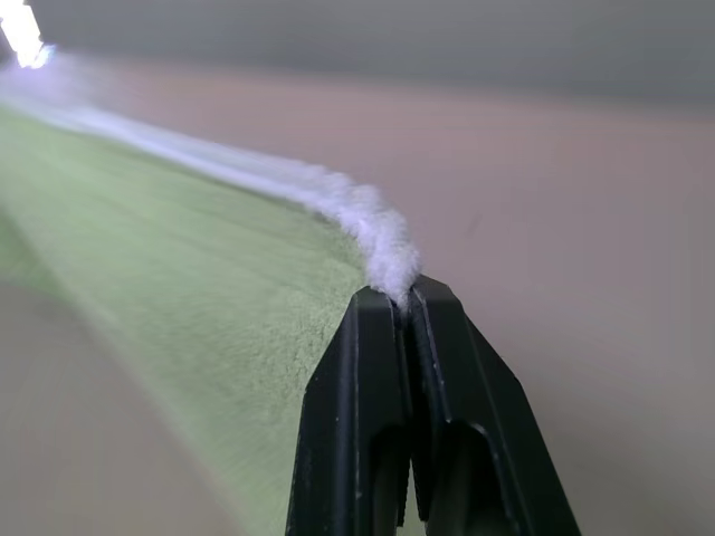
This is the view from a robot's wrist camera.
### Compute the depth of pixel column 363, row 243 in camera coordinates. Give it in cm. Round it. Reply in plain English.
Depth: 10cm.

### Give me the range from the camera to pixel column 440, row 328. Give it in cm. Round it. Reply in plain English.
It's 7cm away.

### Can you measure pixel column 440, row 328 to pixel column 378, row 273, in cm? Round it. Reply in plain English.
Looks like 2cm.

